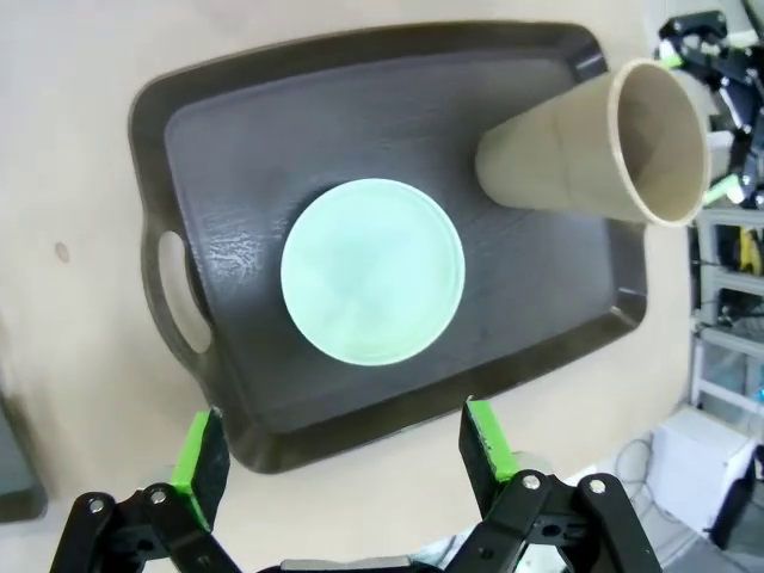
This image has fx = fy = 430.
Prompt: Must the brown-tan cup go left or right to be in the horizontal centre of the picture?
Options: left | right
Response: left

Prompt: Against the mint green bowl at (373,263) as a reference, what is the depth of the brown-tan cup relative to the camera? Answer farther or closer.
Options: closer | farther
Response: closer

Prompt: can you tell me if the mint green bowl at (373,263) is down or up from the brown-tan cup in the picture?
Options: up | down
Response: down

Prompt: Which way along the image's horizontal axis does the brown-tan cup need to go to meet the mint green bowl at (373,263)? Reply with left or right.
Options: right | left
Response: left

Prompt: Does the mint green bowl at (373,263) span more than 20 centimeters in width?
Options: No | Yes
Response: No

